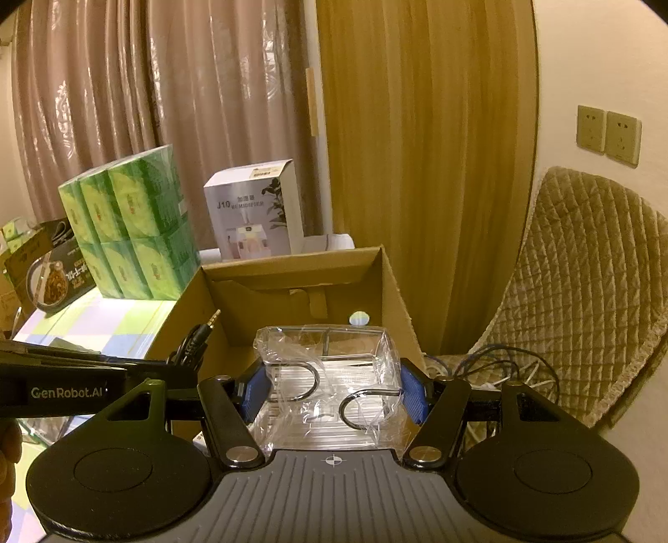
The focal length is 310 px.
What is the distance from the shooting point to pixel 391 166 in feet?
1.97

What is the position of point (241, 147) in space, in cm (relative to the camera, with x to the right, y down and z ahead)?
(-41.3, -64.6, 127.4)

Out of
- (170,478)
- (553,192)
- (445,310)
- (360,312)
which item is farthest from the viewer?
(445,310)

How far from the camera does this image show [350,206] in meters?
0.64

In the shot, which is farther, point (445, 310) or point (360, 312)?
point (445, 310)

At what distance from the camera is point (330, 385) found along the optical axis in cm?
12.5

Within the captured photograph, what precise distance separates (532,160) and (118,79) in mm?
1688

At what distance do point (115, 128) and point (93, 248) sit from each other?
3.553 ft

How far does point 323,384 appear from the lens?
0.410ft

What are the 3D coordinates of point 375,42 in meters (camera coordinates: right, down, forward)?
(0.081, -0.469, 0.453)

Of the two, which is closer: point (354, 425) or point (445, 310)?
point (354, 425)

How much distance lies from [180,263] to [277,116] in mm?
991

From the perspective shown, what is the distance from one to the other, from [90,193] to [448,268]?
801mm

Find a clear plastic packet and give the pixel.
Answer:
(330,376)

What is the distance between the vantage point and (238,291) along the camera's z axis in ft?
1.17

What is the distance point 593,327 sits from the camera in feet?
1.32

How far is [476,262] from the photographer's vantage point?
0.75 meters

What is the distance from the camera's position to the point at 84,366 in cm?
9.4
